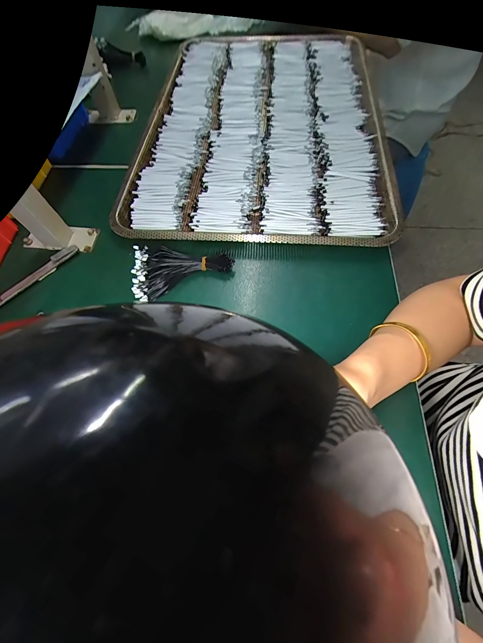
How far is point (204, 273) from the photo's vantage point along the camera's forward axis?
1.155 ft

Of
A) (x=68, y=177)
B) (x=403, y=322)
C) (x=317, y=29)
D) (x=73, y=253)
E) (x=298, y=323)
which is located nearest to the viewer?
(x=403, y=322)

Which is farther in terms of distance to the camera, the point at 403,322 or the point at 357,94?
the point at 357,94

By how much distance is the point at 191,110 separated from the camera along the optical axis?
19.10 inches

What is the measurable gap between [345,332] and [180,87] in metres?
0.572

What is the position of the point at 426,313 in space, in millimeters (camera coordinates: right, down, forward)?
(170, -7, 252)

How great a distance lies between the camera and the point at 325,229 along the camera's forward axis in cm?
36.1

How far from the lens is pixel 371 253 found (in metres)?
0.343

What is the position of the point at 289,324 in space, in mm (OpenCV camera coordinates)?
(57, 4, 321)

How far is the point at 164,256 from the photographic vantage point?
1.159ft

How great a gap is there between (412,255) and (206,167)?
1.185 m

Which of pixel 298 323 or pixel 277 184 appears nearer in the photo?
pixel 298 323

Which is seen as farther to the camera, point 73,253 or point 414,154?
point 414,154

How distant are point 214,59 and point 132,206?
1.459ft

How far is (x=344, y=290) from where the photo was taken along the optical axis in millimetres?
336

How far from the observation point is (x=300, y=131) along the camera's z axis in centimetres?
45.1

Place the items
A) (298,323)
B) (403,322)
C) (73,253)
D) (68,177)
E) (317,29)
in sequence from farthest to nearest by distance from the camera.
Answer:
(317,29)
(68,177)
(73,253)
(298,323)
(403,322)

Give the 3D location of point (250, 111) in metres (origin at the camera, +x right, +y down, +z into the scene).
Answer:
(0.016, -0.374, 0.487)

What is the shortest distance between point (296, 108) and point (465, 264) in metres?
1.169

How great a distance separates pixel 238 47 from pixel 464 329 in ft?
2.373

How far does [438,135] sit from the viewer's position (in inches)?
60.49

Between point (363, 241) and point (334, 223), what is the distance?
0.047 m

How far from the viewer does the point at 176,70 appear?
56.1 centimetres
